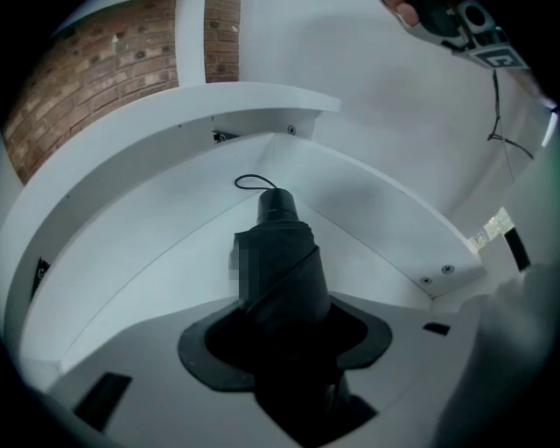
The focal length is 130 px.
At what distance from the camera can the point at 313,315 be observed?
2.60 inches

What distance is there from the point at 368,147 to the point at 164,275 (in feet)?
2.138

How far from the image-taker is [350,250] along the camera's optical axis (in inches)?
13.23

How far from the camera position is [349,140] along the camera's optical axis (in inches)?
13.37

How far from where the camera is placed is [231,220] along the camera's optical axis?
1.213 ft

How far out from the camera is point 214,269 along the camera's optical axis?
0.906 feet

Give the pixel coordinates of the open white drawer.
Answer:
(176, 141)

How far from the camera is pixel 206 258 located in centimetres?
29.0

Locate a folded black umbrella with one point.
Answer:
(280,255)

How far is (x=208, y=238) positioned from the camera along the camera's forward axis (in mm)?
325

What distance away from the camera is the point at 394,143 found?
268 mm

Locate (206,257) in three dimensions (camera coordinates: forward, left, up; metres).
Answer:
(0.291, 0.181, -0.079)

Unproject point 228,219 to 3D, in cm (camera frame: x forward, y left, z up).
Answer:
(37.2, 15.5, 1.8)

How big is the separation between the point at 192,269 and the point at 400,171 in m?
0.612
